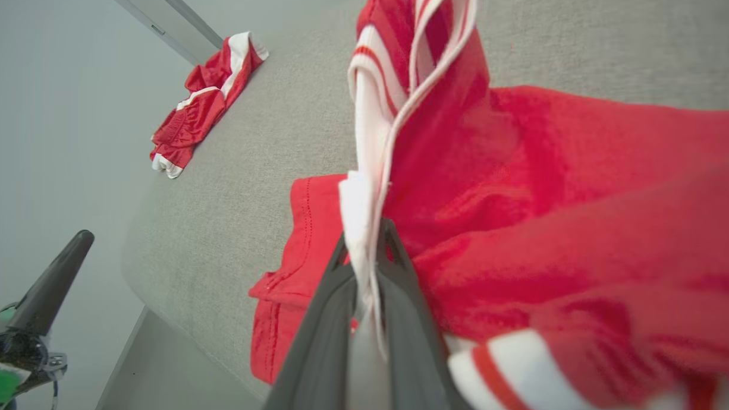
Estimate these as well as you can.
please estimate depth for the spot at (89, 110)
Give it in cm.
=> Approximately 77.2 centimeters
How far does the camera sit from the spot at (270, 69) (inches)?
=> Approximately 16.2 inches
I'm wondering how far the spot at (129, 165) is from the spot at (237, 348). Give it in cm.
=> Approximately 90.5 centimeters
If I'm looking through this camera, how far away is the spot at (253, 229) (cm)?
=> Approximately 27.2 centimeters
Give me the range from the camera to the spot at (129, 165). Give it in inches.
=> Approximately 33.9 inches
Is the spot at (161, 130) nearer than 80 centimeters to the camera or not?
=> Yes
